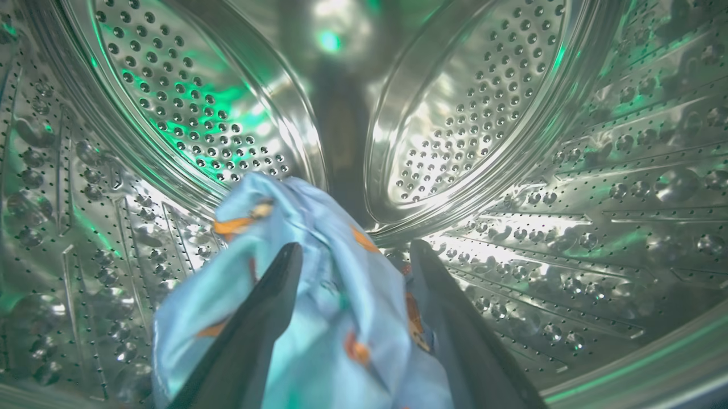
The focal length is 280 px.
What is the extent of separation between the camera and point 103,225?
9.44 inches

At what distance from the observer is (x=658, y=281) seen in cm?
18.4

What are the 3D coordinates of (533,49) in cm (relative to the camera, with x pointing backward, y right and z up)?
(-28.6, 17.7, 15.4)

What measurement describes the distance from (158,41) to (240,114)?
0.323 ft

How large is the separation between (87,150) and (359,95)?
26.7 cm

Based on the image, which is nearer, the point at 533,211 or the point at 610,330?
the point at 610,330

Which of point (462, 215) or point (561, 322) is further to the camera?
point (462, 215)

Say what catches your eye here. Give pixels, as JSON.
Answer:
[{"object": "light blue clothes", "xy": [341, 296]}]

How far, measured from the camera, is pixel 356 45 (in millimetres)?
265

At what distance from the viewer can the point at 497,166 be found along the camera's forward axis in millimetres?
346

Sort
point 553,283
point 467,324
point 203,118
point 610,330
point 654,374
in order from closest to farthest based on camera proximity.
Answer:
point 467,324
point 654,374
point 610,330
point 553,283
point 203,118

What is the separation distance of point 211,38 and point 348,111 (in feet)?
0.49

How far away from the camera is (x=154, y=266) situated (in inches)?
10.22

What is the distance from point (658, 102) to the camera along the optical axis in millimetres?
214

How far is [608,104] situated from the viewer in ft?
0.84

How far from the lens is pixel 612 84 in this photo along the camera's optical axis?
0.832 feet

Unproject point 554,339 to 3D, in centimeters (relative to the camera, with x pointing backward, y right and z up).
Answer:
(-21.5, 15.0, -11.2)

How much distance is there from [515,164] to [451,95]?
0.380ft
